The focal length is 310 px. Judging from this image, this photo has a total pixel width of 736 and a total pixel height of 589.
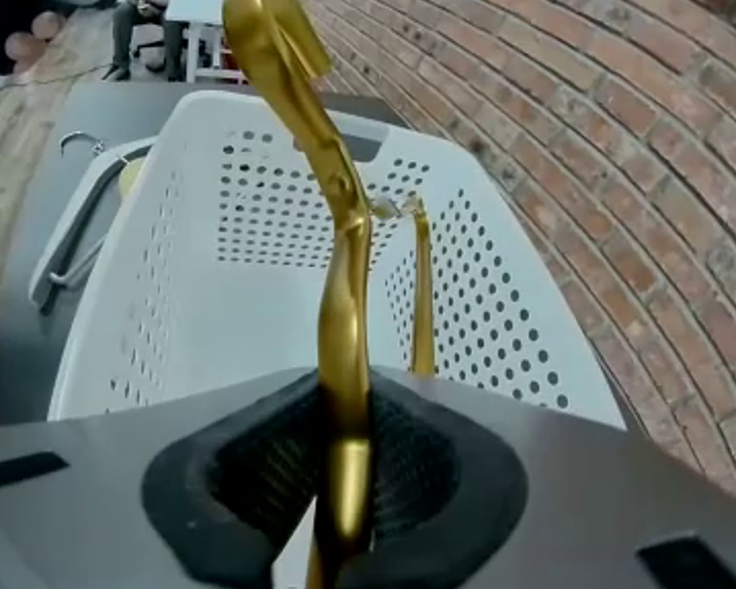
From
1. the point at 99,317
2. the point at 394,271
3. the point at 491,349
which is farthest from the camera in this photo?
the point at 394,271

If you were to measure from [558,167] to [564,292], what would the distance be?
0.231m

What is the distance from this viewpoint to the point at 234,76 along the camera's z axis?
1.028m

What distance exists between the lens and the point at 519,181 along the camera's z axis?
553 millimetres

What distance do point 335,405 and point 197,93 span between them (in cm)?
21.9

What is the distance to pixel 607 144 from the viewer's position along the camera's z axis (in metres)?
0.401

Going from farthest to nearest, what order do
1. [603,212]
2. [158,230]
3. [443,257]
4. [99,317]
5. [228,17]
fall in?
[603,212]
[443,257]
[158,230]
[99,317]
[228,17]

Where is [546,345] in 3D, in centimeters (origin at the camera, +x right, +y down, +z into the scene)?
(12.0, 3.9, 20.2)

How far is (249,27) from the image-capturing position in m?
0.073

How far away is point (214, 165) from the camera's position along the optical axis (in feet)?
0.727

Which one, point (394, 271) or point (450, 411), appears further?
point (394, 271)

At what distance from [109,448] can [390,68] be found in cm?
96.4

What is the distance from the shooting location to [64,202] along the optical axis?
289 millimetres

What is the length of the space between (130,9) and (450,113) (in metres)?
2.228

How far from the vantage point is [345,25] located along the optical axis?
2.715 feet

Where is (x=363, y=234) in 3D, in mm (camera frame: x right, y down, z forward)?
(-1, -22, 112)

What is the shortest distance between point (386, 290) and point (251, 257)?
169 millimetres

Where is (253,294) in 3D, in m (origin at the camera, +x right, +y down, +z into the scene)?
(-0.125, 0.003, 0.329)

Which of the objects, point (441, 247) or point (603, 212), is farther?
point (603, 212)

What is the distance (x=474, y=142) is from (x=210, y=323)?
618 millimetres

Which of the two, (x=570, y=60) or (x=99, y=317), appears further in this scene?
(x=570, y=60)

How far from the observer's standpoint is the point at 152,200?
141mm

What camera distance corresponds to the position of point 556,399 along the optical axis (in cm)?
19.3
